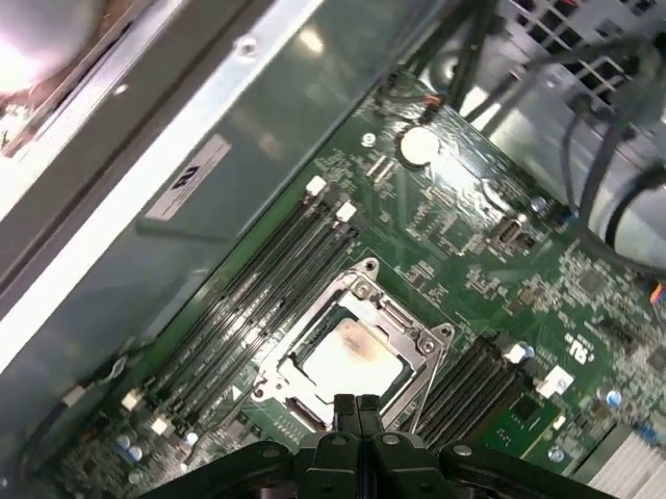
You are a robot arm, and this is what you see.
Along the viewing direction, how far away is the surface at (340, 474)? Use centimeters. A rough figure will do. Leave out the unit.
9

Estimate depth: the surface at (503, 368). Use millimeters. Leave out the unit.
221

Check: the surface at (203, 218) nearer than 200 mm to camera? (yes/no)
yes

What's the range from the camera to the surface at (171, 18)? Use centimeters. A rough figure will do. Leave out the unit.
8

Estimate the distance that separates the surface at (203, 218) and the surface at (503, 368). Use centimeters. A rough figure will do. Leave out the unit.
17

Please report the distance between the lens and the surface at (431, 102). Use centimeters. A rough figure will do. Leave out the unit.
21

